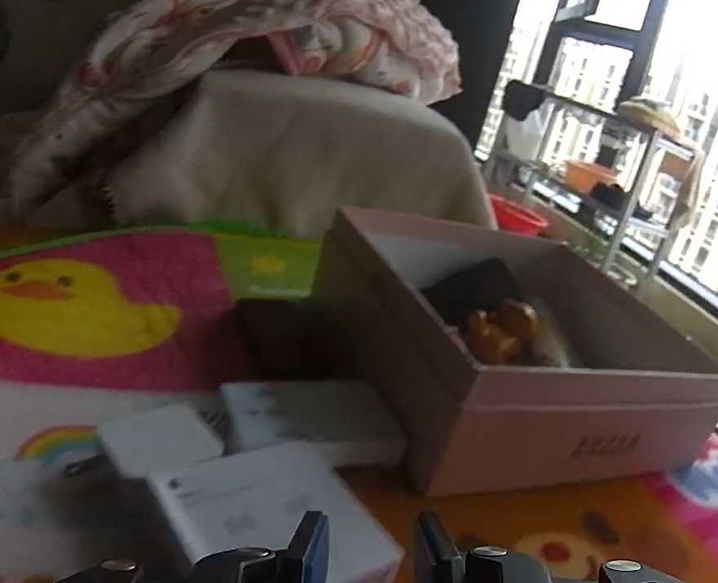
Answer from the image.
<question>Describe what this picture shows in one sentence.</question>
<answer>An open pink box with a few items inside sits beside some white boxes on a colorful cartoon mat, with a bright window and a shelf in the background.</answer>
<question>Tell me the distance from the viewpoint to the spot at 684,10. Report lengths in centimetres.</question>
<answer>That's 228.9 cm.</answer>
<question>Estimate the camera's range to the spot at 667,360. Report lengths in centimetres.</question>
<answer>About 35.9 cm.</answer>
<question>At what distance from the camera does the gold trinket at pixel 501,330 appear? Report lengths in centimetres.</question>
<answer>It's about 38.4 cm away.</answer>
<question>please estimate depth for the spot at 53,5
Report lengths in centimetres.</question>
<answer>Roughly 85.9 cm.</answer>
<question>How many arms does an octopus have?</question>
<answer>An octopus has eight arms.</answer>
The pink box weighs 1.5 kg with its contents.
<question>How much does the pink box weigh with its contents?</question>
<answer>1.5 kg</answer>
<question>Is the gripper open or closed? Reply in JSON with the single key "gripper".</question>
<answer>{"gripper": "open"}</answer>
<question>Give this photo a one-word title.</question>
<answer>Unboxing</answer>
